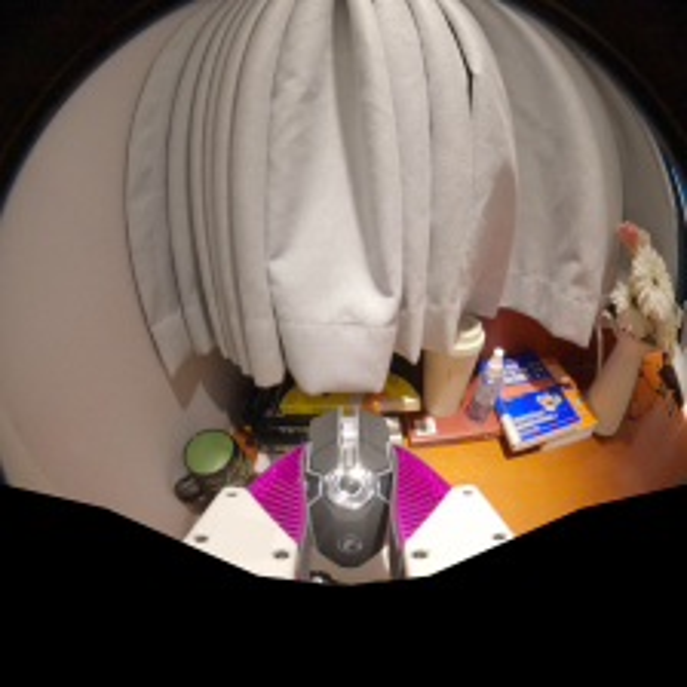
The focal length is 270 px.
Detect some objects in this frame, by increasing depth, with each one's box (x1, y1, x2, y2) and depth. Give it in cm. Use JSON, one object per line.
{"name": "green mug", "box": [175, 429, 255, 506], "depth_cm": 29.4}
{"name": "clear spray bottle", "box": [466, 347, 503, 423], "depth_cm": 35.4}
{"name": "blue book", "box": [497, 353, 580, 451], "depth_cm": 35.9}
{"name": "beige tumbler cup", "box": [423, 316, 485, 417], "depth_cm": 37.2}
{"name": "yellow book", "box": [279, 374, 420, 414], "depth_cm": 37.6}
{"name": "red book", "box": [405, 377, 503, 448], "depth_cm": 40.2}

